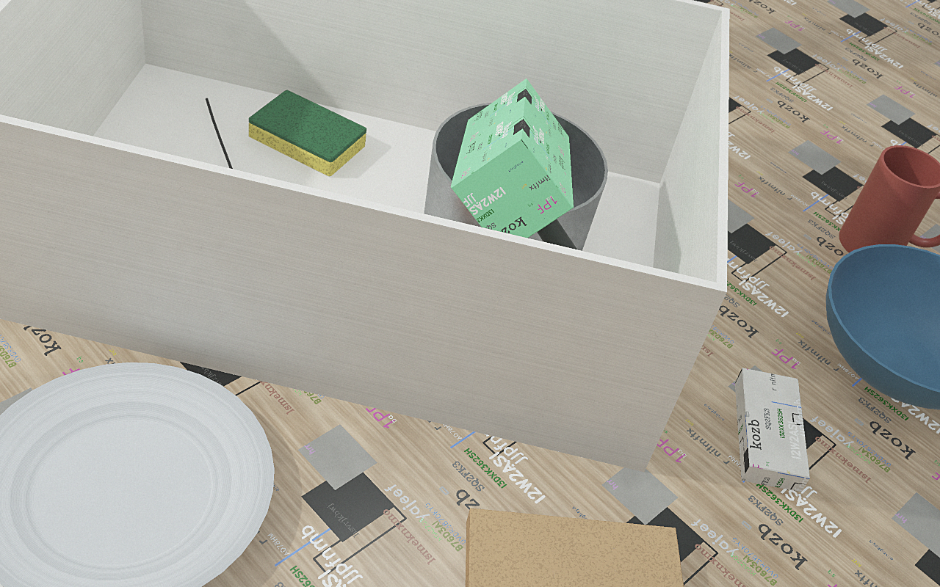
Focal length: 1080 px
**Question:** What's the real length of the sponge at (307, 132), longest dimension (centimetres)? A rough figure will do.
**Answer:** Roughly 11cm

**Question:** In this picture, how far from the camera is the sponge at (307, 132) (centimetres)? A rough figure will do.
**Answer:** Roughly 112cm

